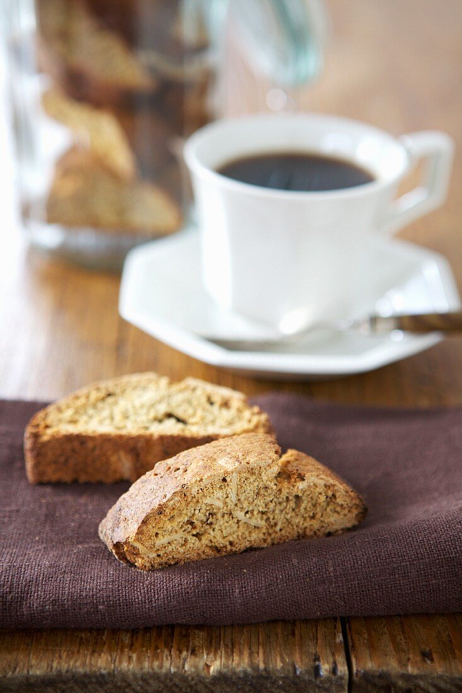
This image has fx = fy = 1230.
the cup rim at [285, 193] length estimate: 85 millimeters.
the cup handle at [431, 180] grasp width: 27 millimeters.
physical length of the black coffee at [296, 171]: 61 millimeters.
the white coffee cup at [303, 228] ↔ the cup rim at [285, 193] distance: 16 millimeters.
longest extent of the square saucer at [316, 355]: 136 millimeters.
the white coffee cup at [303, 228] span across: 84 millimeters.
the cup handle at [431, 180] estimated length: 45 millimeters.
